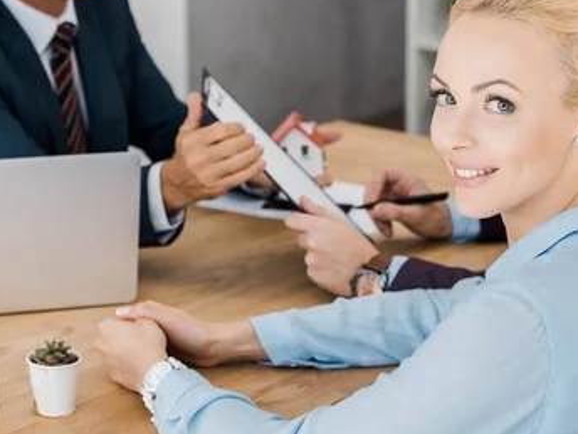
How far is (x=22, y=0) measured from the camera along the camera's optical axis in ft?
9.51

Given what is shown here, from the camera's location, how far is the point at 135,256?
2269 millimetres

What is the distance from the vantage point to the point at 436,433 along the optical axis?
1.56m

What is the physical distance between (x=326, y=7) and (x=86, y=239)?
353 centimetres

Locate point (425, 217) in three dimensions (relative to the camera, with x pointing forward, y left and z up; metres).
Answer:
(2.61, -0.22, 0.00)

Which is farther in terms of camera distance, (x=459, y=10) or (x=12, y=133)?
(x=12, y=133)

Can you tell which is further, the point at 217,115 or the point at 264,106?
the point at 264,106

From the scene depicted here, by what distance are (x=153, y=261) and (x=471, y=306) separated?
100cm

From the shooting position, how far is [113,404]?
193 cm

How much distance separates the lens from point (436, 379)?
1.55m

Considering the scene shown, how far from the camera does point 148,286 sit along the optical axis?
2381mm

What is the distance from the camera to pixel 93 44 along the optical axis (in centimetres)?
295

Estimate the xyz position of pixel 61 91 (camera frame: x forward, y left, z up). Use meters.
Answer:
(2.87, 0.41, 0.22)

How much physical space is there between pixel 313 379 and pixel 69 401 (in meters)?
0.32

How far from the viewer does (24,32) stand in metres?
2.79

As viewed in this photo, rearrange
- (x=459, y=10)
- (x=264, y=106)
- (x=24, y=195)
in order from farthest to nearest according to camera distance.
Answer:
(x=264, y=106), (x=24, y=195), (x=459, y=10)

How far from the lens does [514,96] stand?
66.1 inches

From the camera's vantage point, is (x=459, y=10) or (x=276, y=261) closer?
(x=459, y=10)

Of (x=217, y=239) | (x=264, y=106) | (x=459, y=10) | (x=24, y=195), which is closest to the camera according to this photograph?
(x=459, y=10)

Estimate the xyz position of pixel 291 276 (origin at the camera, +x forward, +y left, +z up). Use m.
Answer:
(2.45, 0.00, -0.09)

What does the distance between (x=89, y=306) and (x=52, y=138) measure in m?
0.63

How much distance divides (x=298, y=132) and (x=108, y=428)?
3.61 feet

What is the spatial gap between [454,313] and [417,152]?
1.55 metres
